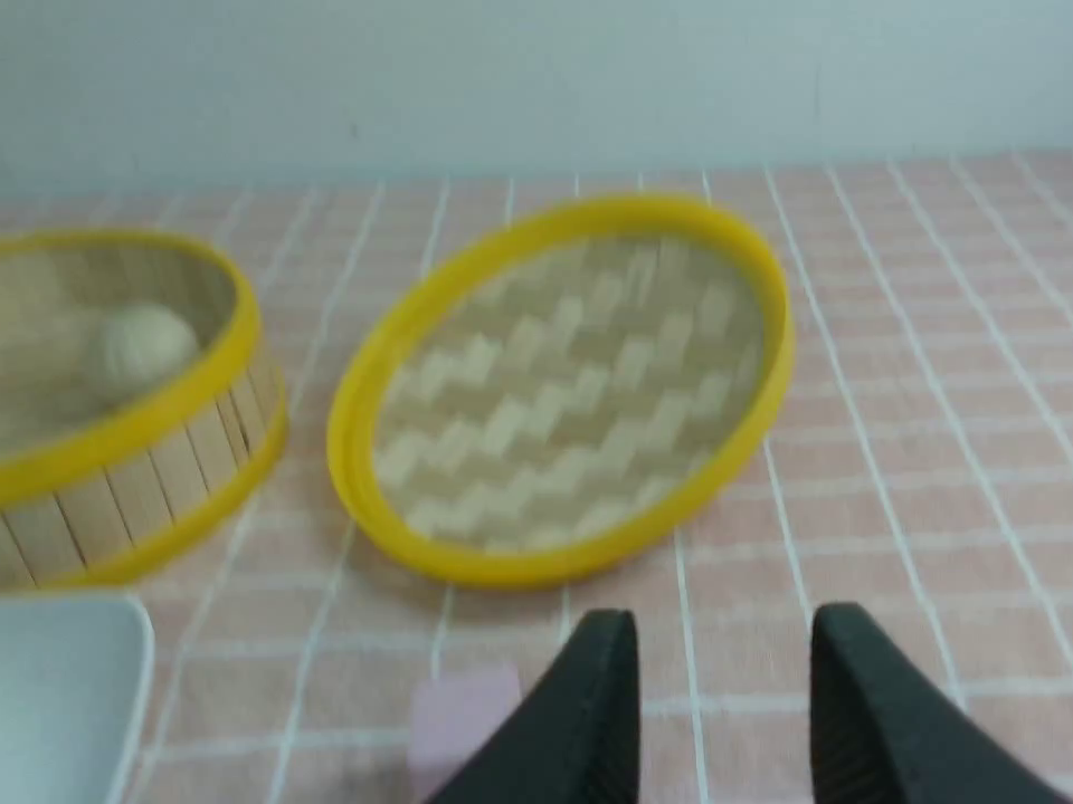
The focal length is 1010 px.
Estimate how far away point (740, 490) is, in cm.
47.3
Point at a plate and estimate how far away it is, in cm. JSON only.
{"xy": [35, 691], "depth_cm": 37.9}
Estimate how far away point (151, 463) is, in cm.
42.5
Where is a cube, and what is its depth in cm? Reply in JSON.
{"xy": [459, 716], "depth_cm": 32.8}
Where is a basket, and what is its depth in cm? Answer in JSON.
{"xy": [113, 490], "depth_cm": 41.5}
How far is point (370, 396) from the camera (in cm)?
51.4
